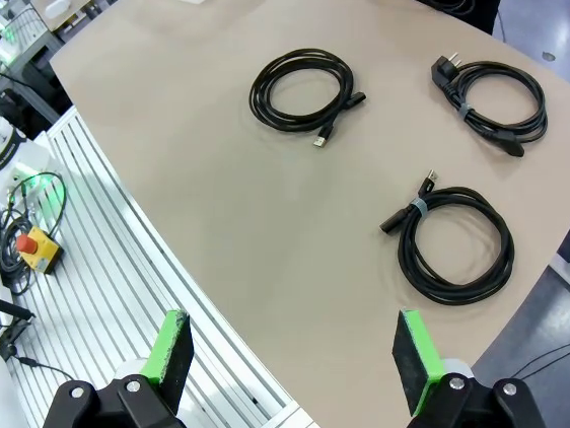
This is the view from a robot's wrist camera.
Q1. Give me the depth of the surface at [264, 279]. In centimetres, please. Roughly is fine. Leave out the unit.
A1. 42

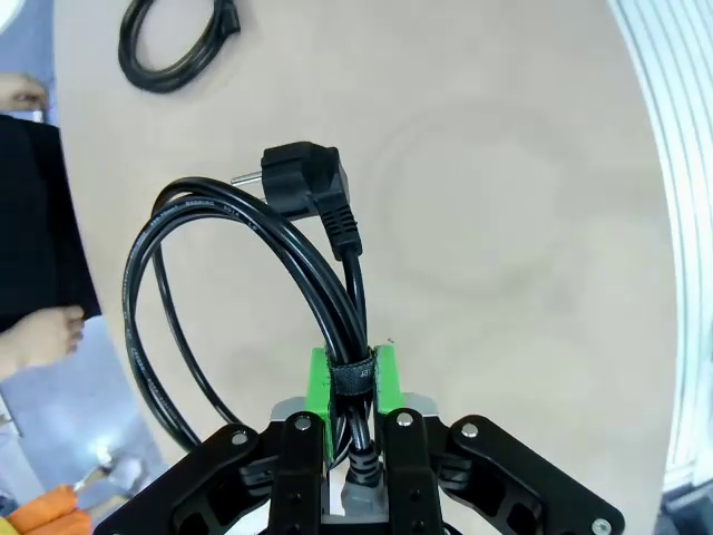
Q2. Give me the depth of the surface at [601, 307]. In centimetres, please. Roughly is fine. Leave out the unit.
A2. 31

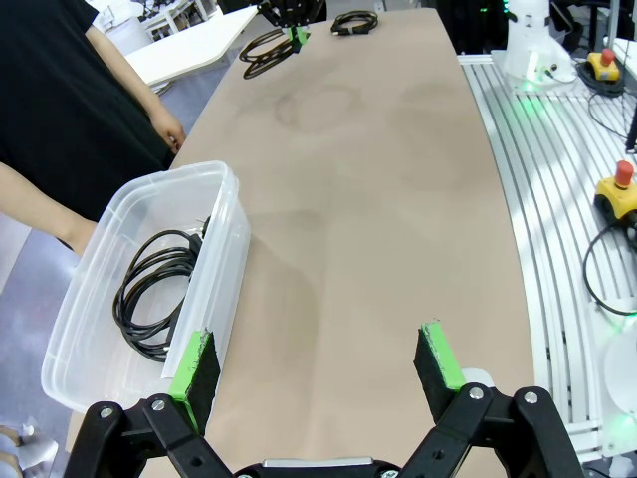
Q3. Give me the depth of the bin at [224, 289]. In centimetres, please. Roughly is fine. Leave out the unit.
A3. 41

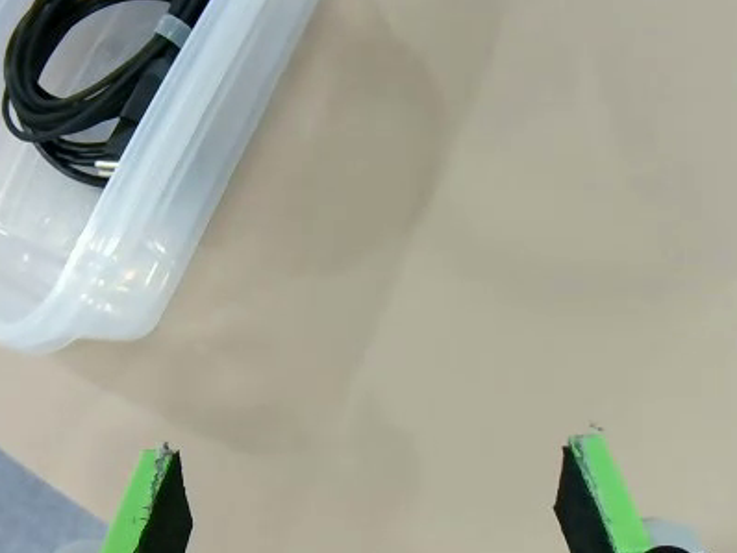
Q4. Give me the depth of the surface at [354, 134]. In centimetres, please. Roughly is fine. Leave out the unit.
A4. 37

